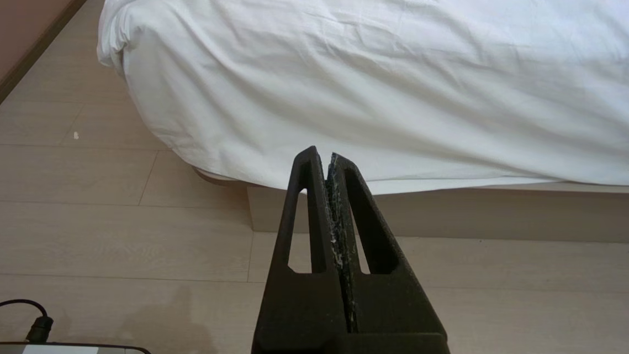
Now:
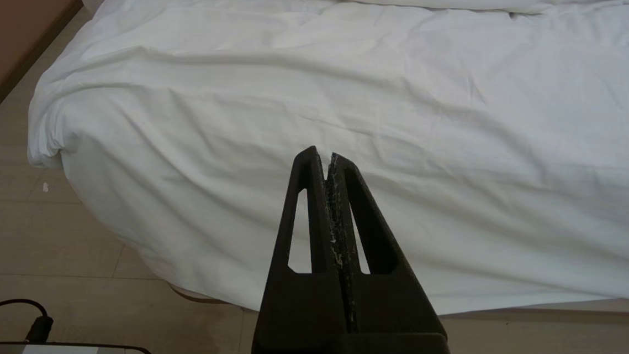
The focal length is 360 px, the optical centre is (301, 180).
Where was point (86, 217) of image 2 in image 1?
[113, 159]
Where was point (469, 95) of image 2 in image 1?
out of view
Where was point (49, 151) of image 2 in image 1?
[117, 45]
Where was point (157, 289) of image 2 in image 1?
[178, 214]
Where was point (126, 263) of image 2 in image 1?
[150, 194]
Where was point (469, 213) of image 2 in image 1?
[429, 90]
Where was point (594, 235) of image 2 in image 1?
[524, 109]
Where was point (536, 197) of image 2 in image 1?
[477, 73]
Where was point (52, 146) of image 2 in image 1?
[121, 39]
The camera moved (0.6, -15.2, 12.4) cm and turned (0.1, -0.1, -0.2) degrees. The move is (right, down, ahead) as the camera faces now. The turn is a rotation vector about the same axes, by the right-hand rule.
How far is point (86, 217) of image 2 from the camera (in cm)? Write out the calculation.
Same point in image 1: (113, 159)
Lens distortion: small
Corrected for the turn = (113, 159) rotated by (-0.1, 0.1, 0.2) degrees = (114, 159)
Shift in y = 159 - 217 = -58 px
Pixels from centre = 159 - 180 = -21 px
Depth = (focal length * move down - pixels from centre * move ahead) / shift = (360 * (-15.2) - (-21) * 12.4) / (-58) = (-5472 - (-260.4)) / (-58) = -5211.6 / (-58) = 89.9 cm
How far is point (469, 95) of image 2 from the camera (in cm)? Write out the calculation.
Same point in image 1: out of view, so can't triangulate
Estimated depth: about 32.9 cm
